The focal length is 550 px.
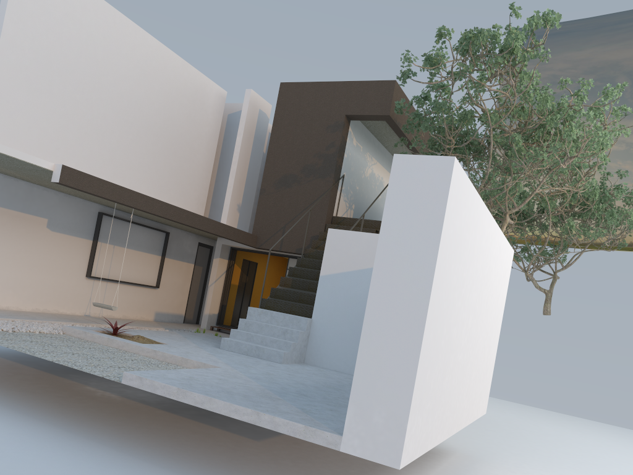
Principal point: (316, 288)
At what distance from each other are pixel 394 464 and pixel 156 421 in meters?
3.56

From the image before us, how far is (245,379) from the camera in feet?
20.1

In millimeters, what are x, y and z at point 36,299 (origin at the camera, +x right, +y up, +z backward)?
(-4965, -187, -9665)

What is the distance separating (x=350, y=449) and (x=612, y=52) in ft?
70.7

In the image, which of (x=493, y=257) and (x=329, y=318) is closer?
(x=493, y=257)

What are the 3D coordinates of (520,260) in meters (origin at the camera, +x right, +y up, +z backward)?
(6.37, 0.90, -17.01)

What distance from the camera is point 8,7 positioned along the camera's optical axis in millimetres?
8479

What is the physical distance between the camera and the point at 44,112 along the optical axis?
30.4 feet

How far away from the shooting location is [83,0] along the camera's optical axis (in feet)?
31.5

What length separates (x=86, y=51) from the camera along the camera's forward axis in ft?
32.2

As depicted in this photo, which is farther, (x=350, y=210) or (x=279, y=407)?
(x=350, y=210)

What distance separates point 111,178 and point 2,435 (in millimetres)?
6757

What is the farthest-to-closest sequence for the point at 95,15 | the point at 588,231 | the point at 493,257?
the point at 588,231, the point at 95,15, the point at 493,257

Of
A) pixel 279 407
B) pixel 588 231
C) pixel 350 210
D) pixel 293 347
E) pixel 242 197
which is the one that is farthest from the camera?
pixel 588 231

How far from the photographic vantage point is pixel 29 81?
8953 mm

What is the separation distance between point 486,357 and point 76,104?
8218mm

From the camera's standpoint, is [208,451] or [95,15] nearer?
[208,451]

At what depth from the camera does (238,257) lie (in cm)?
1357

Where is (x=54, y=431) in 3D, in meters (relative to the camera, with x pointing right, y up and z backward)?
(-2.63, -1.42, -5.47)

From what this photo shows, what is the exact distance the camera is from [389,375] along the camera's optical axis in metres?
4.12

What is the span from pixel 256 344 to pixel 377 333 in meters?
4.64

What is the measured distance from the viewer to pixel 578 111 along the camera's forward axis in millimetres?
9156

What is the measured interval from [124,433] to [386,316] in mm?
3348
